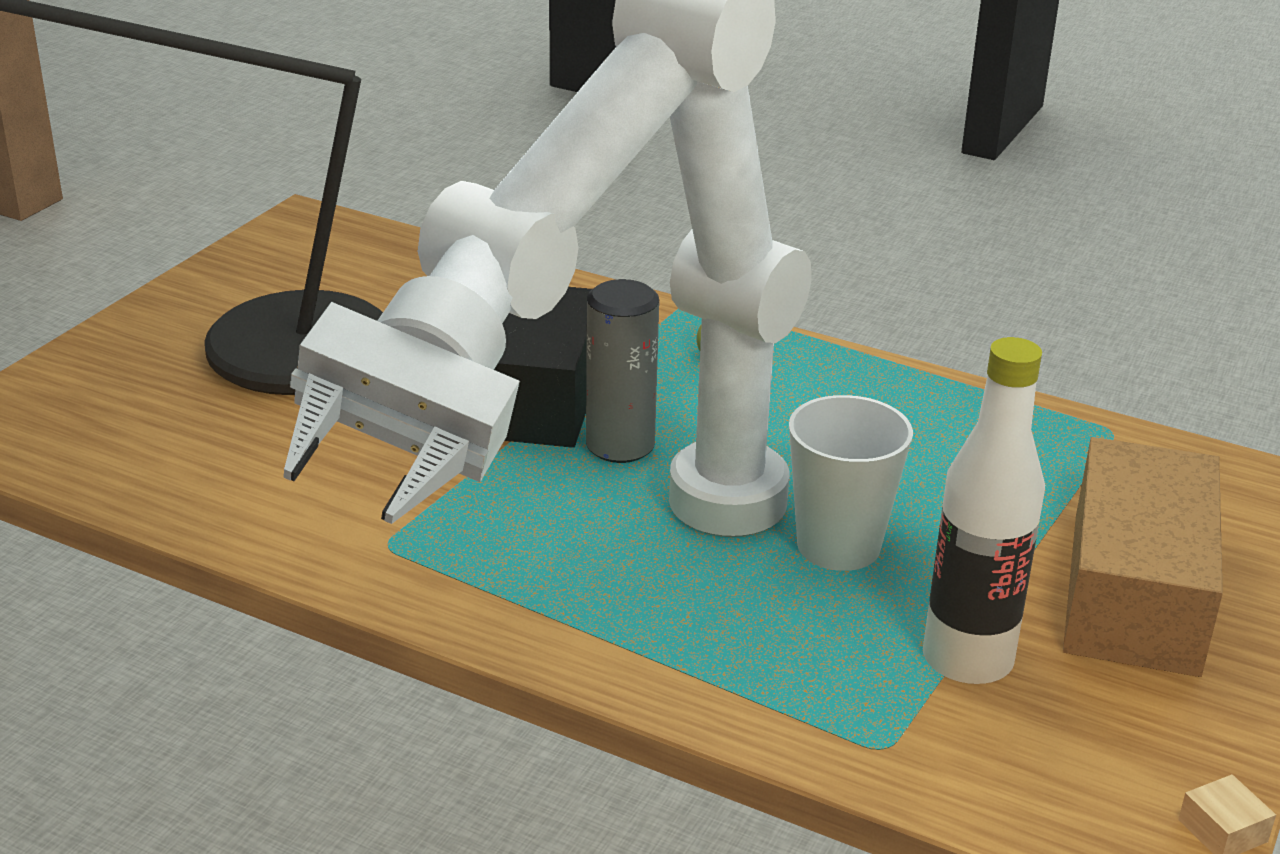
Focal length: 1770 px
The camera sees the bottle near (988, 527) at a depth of 107cm.
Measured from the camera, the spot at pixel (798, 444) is 119cm away.
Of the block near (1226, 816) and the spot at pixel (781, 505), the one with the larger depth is the spot at pixel (781, 505).
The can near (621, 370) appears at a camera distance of 130cm.
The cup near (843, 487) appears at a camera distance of 119cm.
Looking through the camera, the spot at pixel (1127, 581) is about 112cm away.
